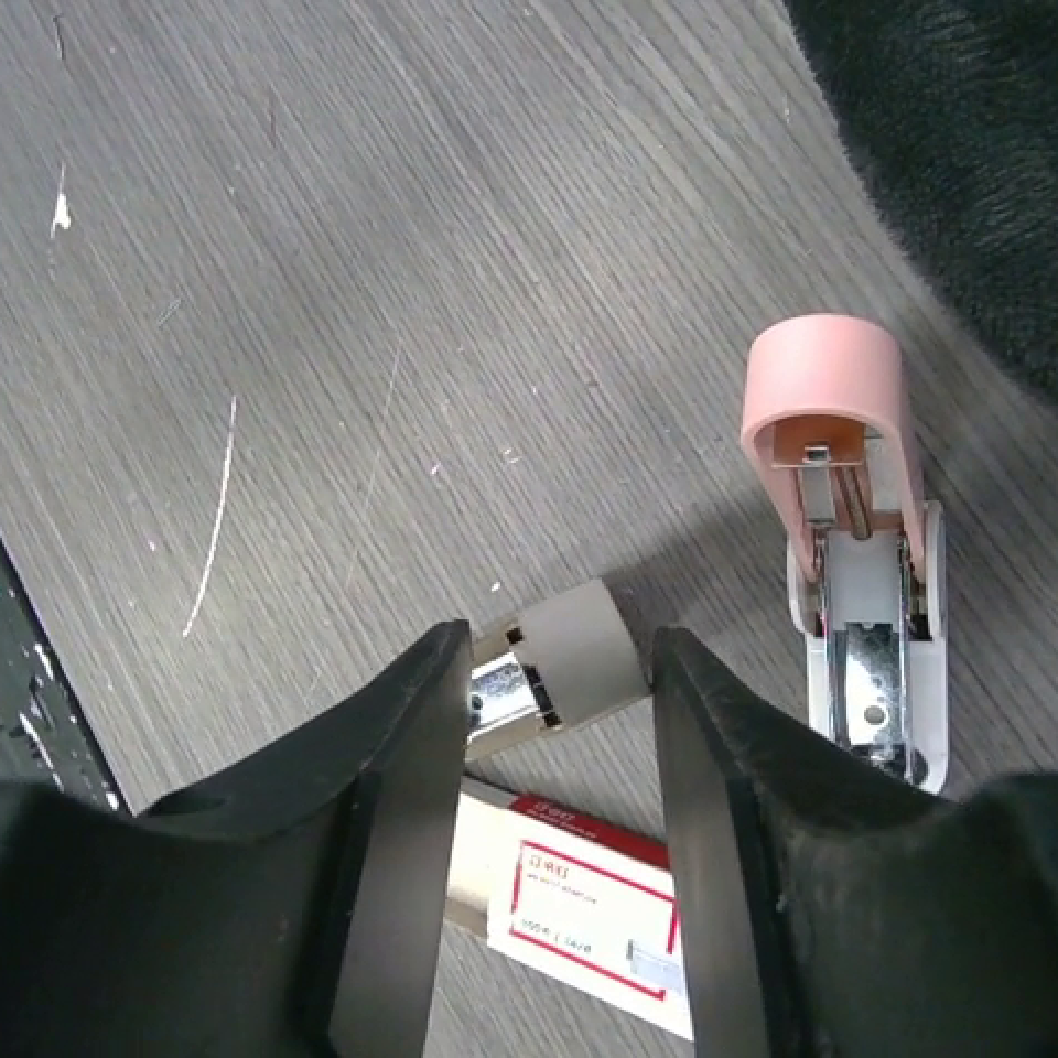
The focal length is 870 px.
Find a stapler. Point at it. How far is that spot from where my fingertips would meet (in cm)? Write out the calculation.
Where the fingertips would meet: at (559, 643), depth ≈ 14.9 cm
Stapler: at (827, 419), depth ≈ 12.0 cm
Forward = object depth − fingertip depth = 12.0 − 14.9 = -2.9 cm
Right of the fingertips ≈ 3.8 cm
Down from the fingertips ≈ -3.4 cm
Straight-line distance = √(forward² + right² + down²) = √((-2.9)² + 3.8² + (-3.4)²) = 5.9 cm
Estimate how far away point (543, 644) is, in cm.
13.8
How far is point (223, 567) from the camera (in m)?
0.265
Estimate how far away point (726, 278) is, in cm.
18.9
